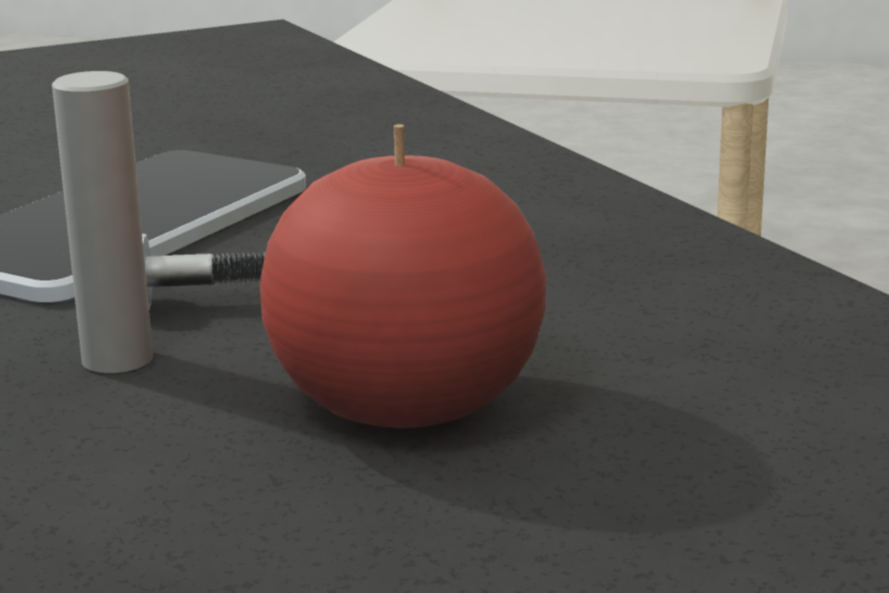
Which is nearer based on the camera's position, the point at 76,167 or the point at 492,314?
the point at 492,314

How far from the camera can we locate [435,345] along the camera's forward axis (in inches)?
15.19

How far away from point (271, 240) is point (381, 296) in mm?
43

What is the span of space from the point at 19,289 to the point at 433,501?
0.191 metres

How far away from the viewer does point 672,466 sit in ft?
1.308

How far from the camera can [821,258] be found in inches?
91.59

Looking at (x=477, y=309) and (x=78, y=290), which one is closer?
(x=477, y=309)

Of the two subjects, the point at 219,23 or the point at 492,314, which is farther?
the point at 219,23

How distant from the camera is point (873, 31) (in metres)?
3.451

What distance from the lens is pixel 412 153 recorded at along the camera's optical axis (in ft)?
2.184

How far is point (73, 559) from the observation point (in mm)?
361

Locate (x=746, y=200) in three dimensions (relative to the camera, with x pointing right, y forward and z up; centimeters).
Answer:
(28.1, 148.6, 8.9)

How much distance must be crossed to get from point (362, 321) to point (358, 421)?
1.41 inches

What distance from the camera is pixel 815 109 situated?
3.118m

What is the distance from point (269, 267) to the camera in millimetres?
404

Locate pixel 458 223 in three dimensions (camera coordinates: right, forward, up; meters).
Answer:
(0.004, 0.390, 0.018)

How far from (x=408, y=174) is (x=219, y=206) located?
190 mm
